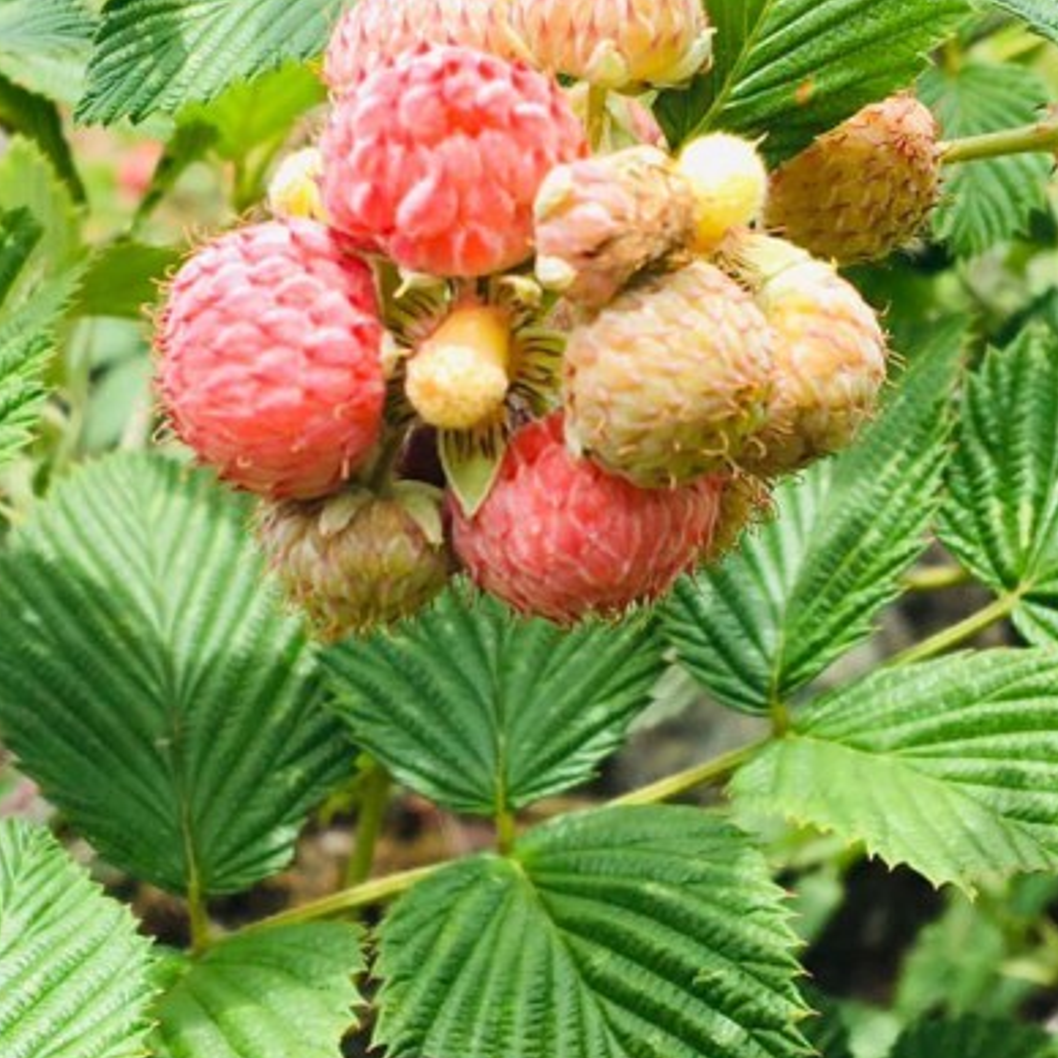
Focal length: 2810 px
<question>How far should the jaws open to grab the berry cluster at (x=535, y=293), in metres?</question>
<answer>0.04</answer>
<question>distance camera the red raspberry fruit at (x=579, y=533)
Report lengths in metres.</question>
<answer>0.14</answer>
